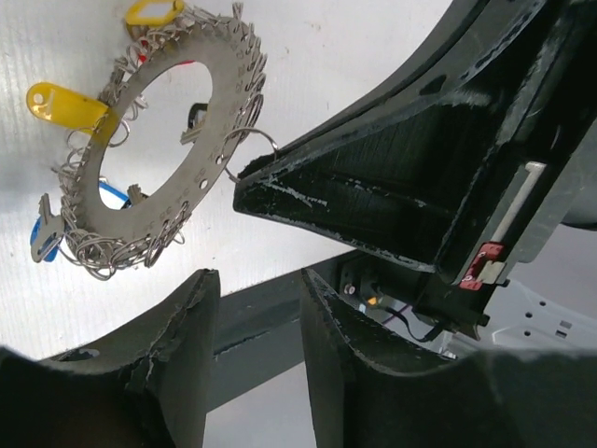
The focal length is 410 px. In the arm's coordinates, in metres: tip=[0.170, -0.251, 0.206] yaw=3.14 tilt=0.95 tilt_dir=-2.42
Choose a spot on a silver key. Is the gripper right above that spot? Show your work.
Silver key: pixel (51, 223)
Going straight down, the gripper lands at: (66, 198)
Gap right in the picture ≈ -0.026 m
Gap up in the picture ≈ -0.001 m
Picture right, in the arm's axes = (cos(yaw), sin(yaw)) = (cos(3.14), sin(3.14)) = (-1.000, 0.002)
Picture up, in the arm's axes = (-sin(yaw), cos(yaw)) = (-0.002, -1.000)
Move = gap right * picture right + gap up * picture up = -0.026 * (-1.000, 0.002) + (-0.001) * (-0.002, -1.000) = (0.026, 0.001) m
New position = tip + move = (0.170, -0.251) + (0.026, 0.001) = (0.196, -0.250) m
Distance to move = sqrt(0.026^2 + 0.001^2) = 0.026 m
Lined up (within 0.02 m)? 0.026 >= 0.02, so no
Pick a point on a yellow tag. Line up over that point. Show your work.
Yellow tag: pixel (60, 106)
Going straight down, the gripper lands at: (66, 198)
Gap right in the picture ≈ 0.002 m
Gap up in the picture ≈ 0.059 m
Picture right, in the arm's axes = (cos(yaw), sin(yaw)) = (cos(3.14), sin(3.14)) = (-1.000, 0.002)
Picture up, in the arm's axes = (-sin(yaw), cos(yaw)) = (-0.002, -1.000)
Move = gap right * picture right + gap up * picture up = 0.002 * (-1.000, 0.002) + 0.059 * (-0.002, -1.000) = (-0.002, -0.059) m
New position = tip + move = (0.170, -0.251) + (-0.002, -0.059) = (0.168, -0.310) m
Distance to move = sqrt((-0.002)^2 + (-0.059)^2) = 0.059 m
Lined up before moving (within 0.02 m)? 0.059 >= 0.02, so no
